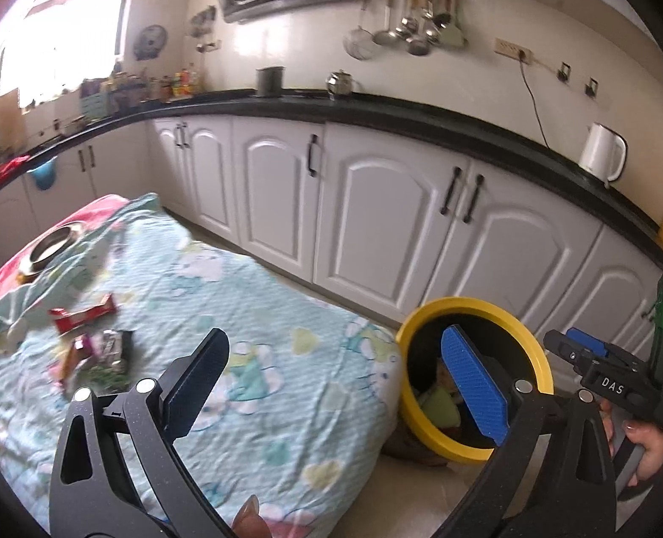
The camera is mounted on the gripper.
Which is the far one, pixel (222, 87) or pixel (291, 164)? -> Checking pixel (222, 87) against pixel (291, 164), the farther from the camera turns out to be pixel (222, 87).
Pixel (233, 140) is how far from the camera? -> From the viewpoint of this photo, pixel (233, 140) is 33.0 in away.
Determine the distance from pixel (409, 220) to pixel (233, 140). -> The distance separating pixel (409, 220) and pixel (233, 140) is roughly 27.1 in.
